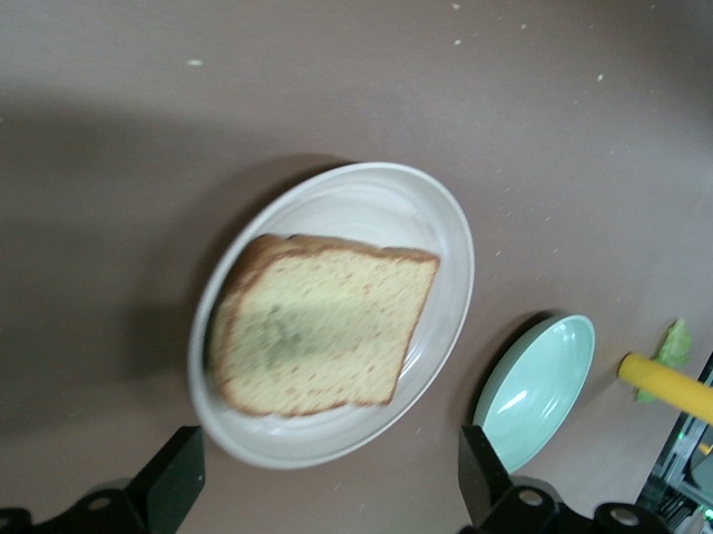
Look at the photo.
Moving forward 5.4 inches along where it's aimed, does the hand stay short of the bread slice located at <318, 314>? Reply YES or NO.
NO

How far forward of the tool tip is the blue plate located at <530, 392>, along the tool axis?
33.4 centimetres

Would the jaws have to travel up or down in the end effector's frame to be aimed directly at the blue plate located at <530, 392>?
down

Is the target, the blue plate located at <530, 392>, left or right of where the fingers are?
right

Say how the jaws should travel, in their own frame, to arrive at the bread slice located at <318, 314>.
left by 1.5 centimetres; up by 2.8 centimetres; forward by 9.9 centimetres

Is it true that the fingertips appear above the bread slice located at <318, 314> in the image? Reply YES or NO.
NO

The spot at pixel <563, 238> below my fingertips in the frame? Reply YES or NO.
NO

